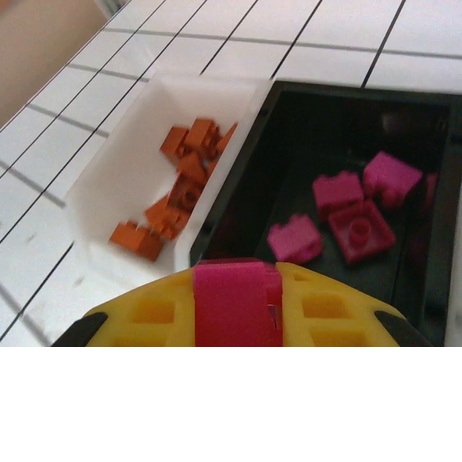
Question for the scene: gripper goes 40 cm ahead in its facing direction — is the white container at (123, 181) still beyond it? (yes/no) No.
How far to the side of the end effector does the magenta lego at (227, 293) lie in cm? Left 0.3 cm.
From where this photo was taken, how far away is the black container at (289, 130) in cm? 22.8 cm.
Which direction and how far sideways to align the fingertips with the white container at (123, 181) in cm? Left 10.1 cm.
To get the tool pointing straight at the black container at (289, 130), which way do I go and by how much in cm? Right 4.4 cm and up 0.4 cm.
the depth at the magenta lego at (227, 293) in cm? 6.2 cm.
